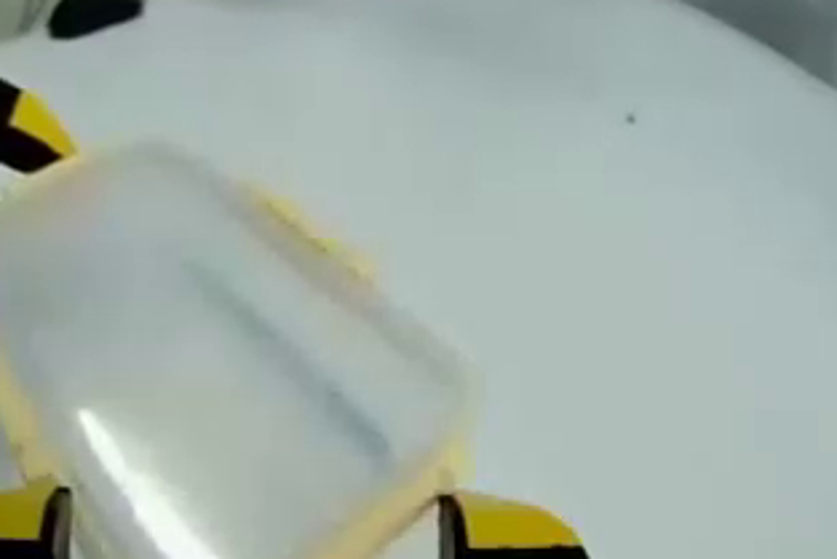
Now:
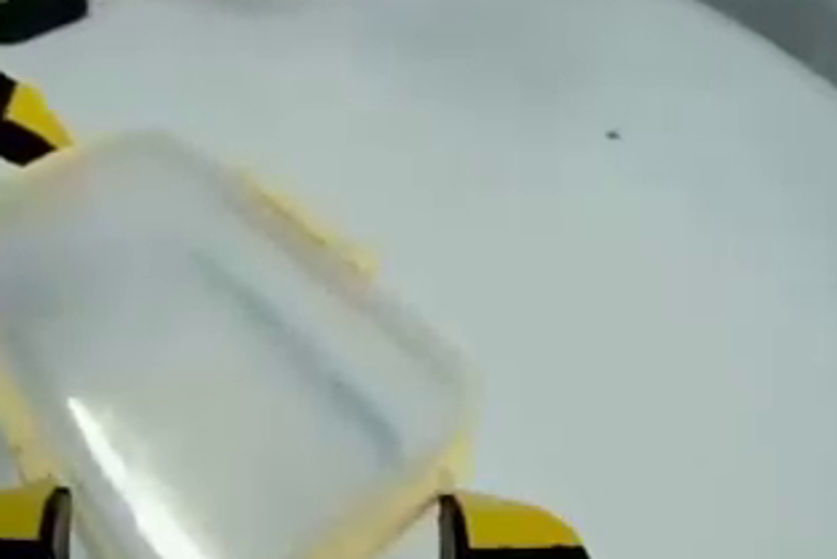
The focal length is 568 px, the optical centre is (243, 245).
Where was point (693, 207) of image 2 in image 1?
[702, 176]
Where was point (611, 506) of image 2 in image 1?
[670, 400]
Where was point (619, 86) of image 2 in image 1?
[628, 80]
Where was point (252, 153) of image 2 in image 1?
[328, 129]
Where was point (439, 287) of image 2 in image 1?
[506, 233]
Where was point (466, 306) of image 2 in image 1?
[530, 247]
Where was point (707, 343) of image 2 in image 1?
[725, 279]
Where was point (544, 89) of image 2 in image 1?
[565, 81]
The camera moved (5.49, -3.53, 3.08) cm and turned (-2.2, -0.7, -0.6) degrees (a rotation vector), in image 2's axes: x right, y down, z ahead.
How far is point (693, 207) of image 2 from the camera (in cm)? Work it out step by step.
Same point in image 1: (702, 176)
Lens distortion: too large to triangulate
Depth by eye ≈ 27.7 cm
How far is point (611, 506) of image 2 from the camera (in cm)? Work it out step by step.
Same point in image 1: (670, 400)
Lens distortion: too large to triangulate
Depth by eye ≈ 16.6 cm
